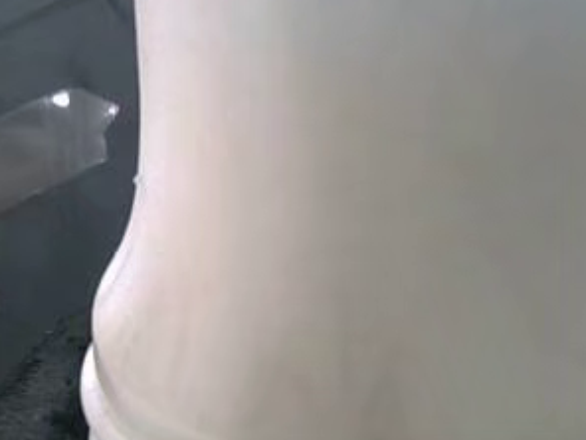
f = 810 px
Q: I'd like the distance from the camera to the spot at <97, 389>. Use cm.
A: About 6.5 centimetres.
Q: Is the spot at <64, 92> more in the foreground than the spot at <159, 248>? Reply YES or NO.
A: NO
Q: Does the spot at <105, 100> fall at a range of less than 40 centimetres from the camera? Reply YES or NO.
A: YES
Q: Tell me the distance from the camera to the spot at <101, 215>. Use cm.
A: It's about 22.5 centimetres away.
